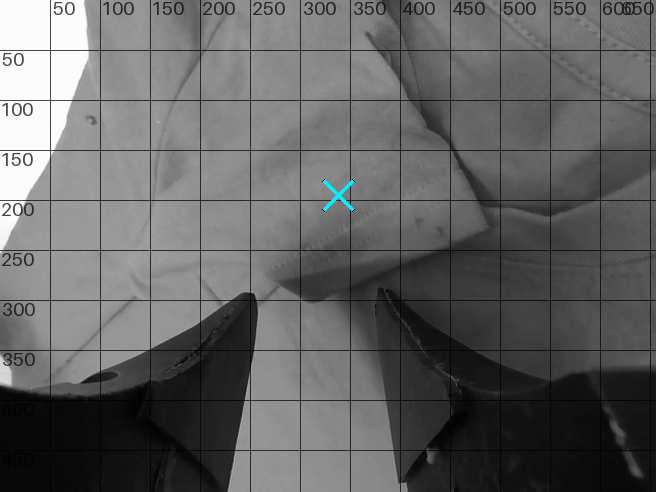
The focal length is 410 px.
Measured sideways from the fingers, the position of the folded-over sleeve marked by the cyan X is 0.8 cm to the right.
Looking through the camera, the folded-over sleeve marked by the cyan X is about 13.8 cm away.
